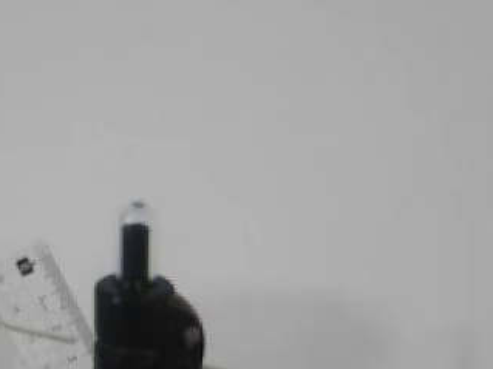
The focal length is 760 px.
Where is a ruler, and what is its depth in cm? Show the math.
Pixel: (25, 287)
Opposite edges: (17, 347), (82, 314)
Apparent span = √((82 − 17)² + (347 − 314)²) = 73 px
Actual span ≈ 4.0 cm
Depth = focal length × actual span ÷ apparent span = 760 × 4.0 ÷ 73 = 41.6 cm
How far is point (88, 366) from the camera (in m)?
0.401
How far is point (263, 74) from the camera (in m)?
0.513
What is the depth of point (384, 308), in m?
0.375
